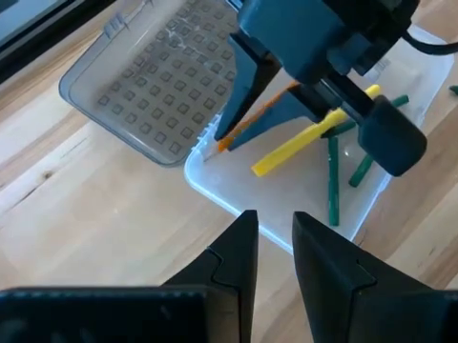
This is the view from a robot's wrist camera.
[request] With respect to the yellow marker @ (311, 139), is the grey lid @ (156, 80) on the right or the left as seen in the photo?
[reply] Left
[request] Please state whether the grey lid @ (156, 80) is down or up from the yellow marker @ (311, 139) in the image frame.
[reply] Up
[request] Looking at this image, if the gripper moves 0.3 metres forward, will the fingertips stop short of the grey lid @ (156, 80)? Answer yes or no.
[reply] No
